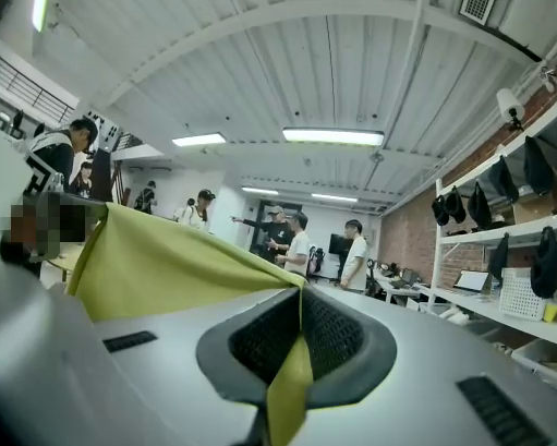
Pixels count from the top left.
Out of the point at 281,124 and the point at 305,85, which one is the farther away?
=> The point at 281,124
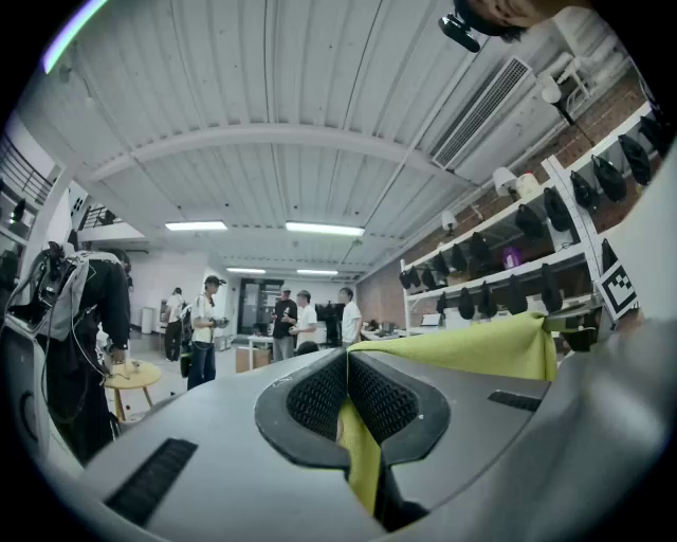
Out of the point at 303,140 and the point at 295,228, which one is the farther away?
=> The point at 295,228
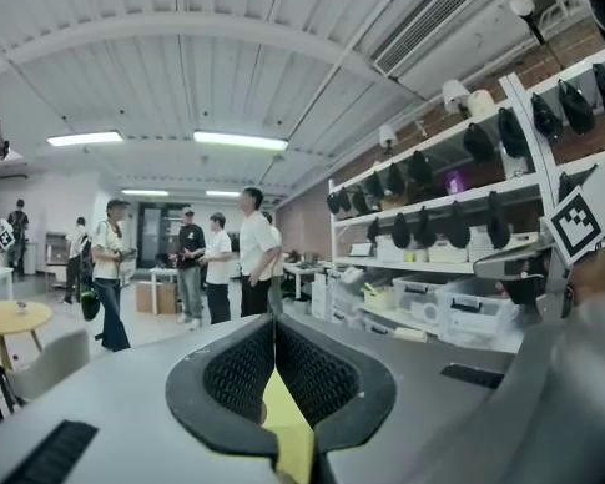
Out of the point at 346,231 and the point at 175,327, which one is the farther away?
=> The point at 346,231
